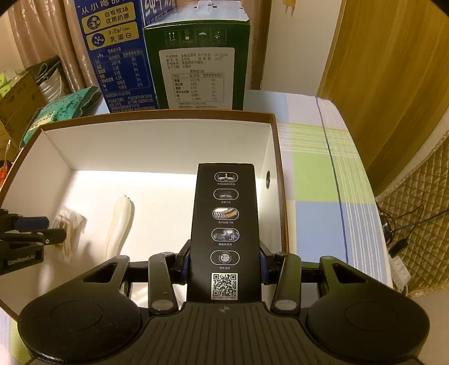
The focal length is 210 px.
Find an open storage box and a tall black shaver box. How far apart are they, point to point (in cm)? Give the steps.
Open storage box: pixel (276, 157), depth ≈ 18.4 cm
Tall black shaver box: pixel (225, 225), depth ≈ 12.1 cm
Offset across the image ≈ 6.9 cm
Depth offset = 18.4 - 12.1 = 6.3 cm
Straight-line distance = sqrt(offset across the image^2 + depth offset^2) = sqrt(6.9^2 + 6.3^2) = 9.3 cm
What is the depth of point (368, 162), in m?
0.609
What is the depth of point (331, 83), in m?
0.389
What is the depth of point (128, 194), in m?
0.288
